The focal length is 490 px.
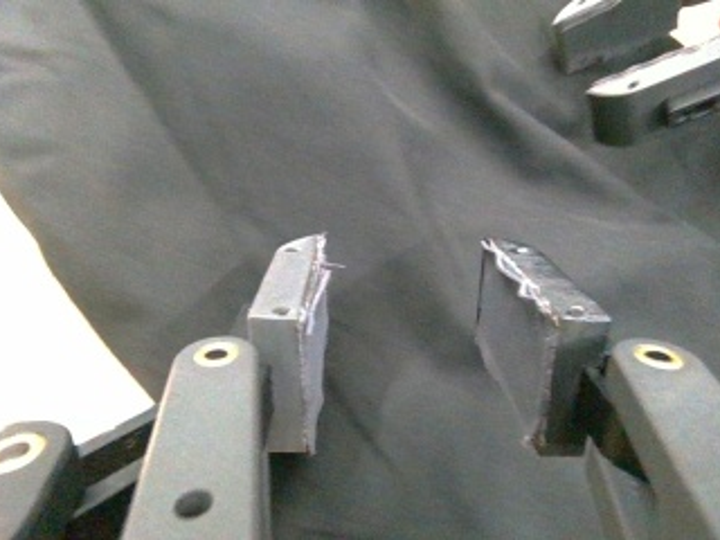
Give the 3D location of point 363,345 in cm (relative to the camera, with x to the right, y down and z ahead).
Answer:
(0.1, 2.5, 16.3)

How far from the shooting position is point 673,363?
6.6 cm

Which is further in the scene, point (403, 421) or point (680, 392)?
point (403, 421)

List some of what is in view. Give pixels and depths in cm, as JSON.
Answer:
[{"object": "dark cloth", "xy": [329, 136], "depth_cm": 18.1}]

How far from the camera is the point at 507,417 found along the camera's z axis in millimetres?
158

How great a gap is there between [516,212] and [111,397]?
0.15 m

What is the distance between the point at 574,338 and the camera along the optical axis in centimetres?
7.1

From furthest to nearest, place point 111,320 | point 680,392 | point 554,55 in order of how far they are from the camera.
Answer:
point 554,55 > point 111,320 > point 680,392

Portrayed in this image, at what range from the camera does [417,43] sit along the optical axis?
212mm

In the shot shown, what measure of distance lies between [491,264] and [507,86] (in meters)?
0.14

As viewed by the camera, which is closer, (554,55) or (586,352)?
(586,352)

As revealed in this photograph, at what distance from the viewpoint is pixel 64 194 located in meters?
0.15

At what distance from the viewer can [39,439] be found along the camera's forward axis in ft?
0.20

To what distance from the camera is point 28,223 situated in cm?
14.5

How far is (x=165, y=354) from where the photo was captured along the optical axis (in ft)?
0.46

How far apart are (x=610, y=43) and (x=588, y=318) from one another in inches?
6.55

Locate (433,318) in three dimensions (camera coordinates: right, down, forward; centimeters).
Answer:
(2.5, 1.7, 16.8)

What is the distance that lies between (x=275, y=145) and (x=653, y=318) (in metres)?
0.15
